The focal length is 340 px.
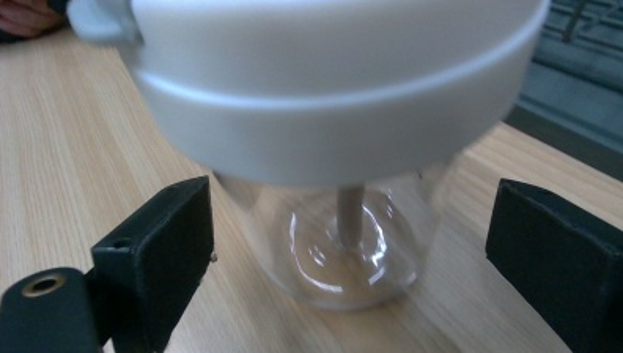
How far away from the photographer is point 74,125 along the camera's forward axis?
8.83 inches

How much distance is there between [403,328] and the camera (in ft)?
0.39

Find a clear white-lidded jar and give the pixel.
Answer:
[342,111]

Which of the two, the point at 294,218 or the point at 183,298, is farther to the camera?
the point at 294,218

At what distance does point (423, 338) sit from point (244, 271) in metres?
0.07

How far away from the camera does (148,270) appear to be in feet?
0.21

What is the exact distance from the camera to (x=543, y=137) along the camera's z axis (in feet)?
0.56

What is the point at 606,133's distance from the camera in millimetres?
153

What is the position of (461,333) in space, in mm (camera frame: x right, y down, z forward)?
(52, 54, 116)

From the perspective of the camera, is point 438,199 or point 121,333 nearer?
point 121,333

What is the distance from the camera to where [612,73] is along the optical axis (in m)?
0.16

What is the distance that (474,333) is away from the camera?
4.53 inches

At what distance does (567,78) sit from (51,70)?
361 millimetres

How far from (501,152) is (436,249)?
0.226 ft

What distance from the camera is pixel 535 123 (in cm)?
17.0

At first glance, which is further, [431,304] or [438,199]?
[438,199]

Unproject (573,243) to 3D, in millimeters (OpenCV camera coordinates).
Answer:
(51, 13, 65)

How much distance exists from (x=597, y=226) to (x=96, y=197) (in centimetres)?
20.2
